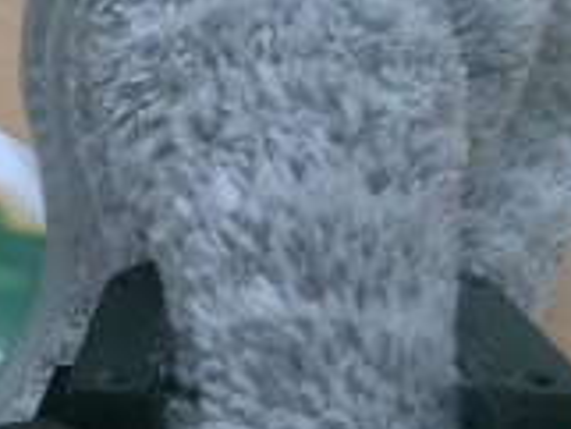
What is the direct line distance between the point at (264, 409) and the grey fluffy cloth seen at (331, 210)? Reply in plain English.

Looks like 2.1 cm.

Tell me the distance from the viewpoint to the grey fluffy cloth seen at (331, 210). Reply in plain English.

Roughly 8.0 cm.

How far away does the point at (93, 352) sit from the point where this was shot? Reply in plain English.

I'd say 7.2 cm.

Is the point at (331, 285) in excess of 4.8 cm from the lens?

Yes

How far from the camera would you say the point at (452, 423) is? Reply in plain English.

7.7 cm or so.

